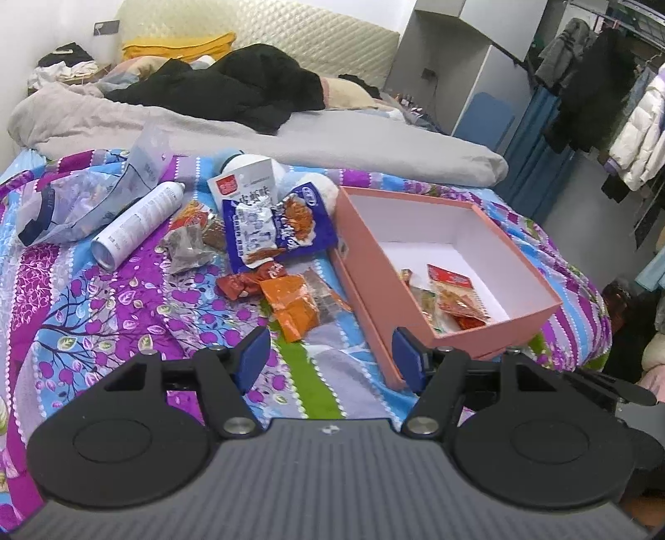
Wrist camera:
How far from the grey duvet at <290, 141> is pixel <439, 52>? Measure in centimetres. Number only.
196
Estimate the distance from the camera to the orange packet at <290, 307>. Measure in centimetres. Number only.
41
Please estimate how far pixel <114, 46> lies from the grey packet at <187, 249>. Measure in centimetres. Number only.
182
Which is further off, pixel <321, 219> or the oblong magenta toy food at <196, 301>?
not in this picture
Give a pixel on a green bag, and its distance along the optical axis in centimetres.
not in the image
